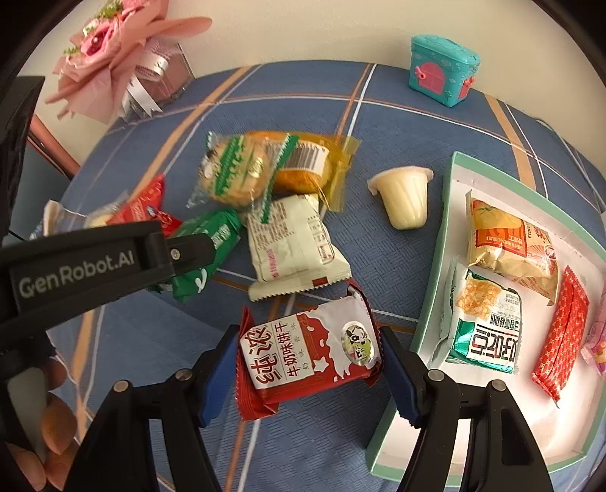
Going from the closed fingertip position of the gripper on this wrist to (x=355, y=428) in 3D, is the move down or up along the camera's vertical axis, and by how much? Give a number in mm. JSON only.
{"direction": "down", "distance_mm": 66}

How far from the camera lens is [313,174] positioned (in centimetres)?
14.7

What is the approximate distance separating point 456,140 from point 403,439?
0.267m

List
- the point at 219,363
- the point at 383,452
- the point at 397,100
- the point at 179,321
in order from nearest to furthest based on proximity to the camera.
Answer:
the point at 219,363, the point at 383,452, the point at 179,321, the point at 397,100

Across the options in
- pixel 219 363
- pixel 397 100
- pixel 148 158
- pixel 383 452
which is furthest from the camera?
pixel 148 158

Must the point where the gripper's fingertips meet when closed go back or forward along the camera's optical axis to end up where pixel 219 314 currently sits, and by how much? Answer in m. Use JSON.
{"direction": "forward", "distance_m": 0.027}

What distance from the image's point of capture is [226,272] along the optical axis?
166mm

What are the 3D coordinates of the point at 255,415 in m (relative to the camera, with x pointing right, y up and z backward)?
(-0.025, -0.072, -0.094)

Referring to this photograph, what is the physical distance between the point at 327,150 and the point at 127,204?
173mm

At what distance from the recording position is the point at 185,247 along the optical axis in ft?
0.340

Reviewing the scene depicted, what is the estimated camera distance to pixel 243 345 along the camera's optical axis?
0.105m

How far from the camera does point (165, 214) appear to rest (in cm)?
16.0

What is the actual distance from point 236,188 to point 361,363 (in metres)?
0.123

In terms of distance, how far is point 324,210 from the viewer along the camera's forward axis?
17.1 cm

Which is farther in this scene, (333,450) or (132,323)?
(132,323)

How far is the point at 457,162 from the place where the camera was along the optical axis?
146 mm

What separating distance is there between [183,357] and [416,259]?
18.4cm

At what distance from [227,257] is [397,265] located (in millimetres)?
124

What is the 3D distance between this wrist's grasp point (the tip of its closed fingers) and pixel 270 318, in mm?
33

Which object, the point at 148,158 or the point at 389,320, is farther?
the point at 148,158

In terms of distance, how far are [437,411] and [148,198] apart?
220 mm

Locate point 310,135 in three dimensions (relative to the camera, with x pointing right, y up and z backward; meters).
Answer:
(0.002, 0.097, -0.152)

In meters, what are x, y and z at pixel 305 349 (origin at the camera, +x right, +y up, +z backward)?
(-0.001, -0.038, -0.101)

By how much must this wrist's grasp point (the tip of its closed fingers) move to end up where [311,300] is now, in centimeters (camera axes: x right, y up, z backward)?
(0.2, 1.4, -2.2)

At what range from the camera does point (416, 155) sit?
17.5cm

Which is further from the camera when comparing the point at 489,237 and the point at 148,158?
the point at 148,158

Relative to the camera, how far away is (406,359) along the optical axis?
8.3 cm
